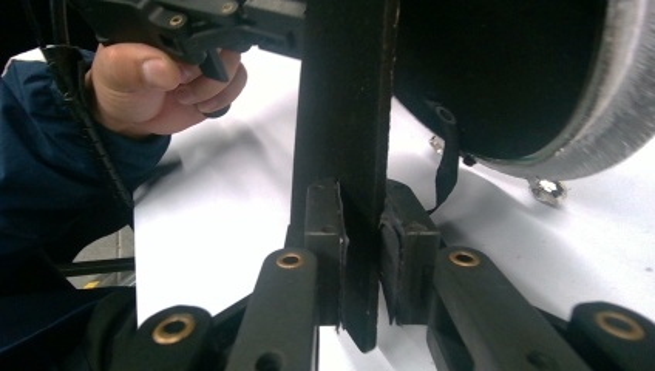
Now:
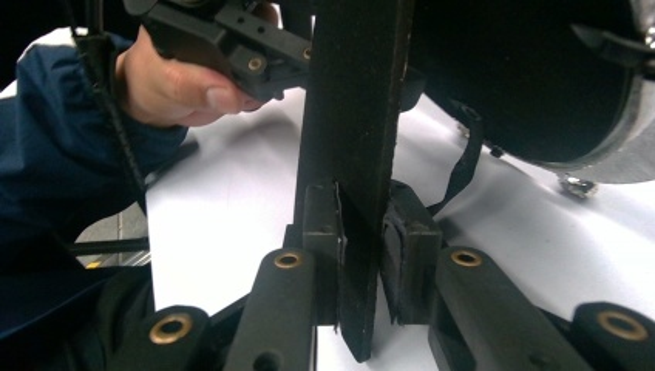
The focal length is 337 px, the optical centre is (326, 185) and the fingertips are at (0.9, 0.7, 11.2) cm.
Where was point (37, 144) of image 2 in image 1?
[17, 153]
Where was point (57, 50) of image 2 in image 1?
[32, 65]
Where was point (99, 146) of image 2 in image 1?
[76, 155]
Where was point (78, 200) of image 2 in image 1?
[63, 211]
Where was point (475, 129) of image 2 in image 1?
[449, 133]
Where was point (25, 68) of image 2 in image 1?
[7, 83]
